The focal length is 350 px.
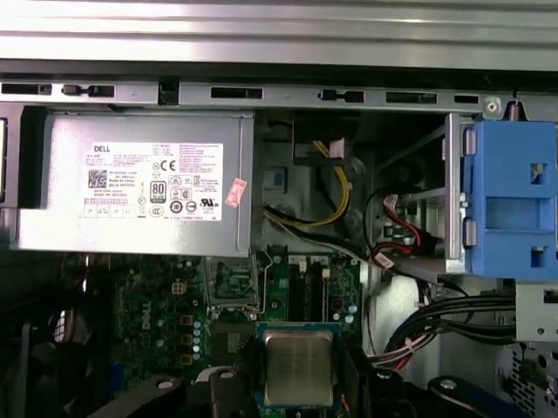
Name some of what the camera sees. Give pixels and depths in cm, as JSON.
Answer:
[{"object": "cpu", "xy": [297, 365], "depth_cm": 14.8}]

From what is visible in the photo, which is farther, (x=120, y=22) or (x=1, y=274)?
(x=1, y=274)

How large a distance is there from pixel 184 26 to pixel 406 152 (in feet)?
0.578

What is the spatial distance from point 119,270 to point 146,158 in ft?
0.559

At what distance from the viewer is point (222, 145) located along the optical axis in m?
0.190

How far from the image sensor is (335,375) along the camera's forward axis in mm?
146

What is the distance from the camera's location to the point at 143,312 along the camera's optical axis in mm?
328

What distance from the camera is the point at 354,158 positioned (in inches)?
13.52

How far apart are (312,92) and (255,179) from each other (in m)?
0.057

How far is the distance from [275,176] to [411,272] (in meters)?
0.163

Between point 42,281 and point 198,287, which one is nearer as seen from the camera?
point 42,281

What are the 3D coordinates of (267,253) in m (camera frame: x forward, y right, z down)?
(0.331, -0.012, 0.039)

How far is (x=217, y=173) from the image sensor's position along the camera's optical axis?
18.9 cm

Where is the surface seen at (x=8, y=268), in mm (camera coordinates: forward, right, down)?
(212, -169, 35)

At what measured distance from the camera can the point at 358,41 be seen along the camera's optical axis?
0.178 m

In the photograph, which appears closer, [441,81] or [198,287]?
[441,81]

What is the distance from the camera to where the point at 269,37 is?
0.178 metres

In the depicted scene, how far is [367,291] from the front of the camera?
33.5 cm
